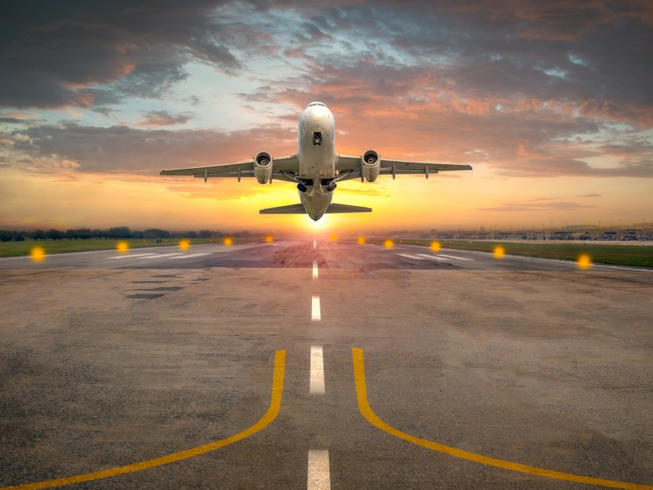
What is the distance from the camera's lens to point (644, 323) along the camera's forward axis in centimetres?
1136

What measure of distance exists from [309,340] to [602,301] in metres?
11.3

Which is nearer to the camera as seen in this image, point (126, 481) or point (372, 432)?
point (126, 481)

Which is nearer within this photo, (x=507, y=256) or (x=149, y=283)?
(x=149, y=283)

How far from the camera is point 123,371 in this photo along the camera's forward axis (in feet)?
24.0

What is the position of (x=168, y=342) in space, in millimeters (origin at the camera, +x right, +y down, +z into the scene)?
(-3348, 2059, 9197)

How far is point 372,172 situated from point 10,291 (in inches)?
736

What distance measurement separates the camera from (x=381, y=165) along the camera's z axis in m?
34.2

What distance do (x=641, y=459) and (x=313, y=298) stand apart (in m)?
11.4

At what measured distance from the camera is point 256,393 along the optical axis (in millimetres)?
6319

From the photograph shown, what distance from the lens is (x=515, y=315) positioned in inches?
491

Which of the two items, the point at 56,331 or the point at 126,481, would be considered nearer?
the point at 126,481

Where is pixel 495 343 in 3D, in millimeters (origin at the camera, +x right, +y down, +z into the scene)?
(3638, 2112, 9422)

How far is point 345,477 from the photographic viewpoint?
4072 millimetres

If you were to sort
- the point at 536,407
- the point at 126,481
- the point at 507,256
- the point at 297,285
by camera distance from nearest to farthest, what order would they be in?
the point at 126,481 < the point at 536,407 < the point at 297,285 < the point at 507,256

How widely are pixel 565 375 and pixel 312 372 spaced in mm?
4214

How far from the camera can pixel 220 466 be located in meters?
4.25

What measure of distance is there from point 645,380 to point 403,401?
420cm

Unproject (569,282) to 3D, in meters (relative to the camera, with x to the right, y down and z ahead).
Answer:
(11.57, 1.77, 20.88)

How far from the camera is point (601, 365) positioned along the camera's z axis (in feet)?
25.7

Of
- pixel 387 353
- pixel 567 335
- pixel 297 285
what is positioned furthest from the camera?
pixel 297 285

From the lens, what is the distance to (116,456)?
4492 millimetres

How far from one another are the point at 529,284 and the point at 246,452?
60.1 ft
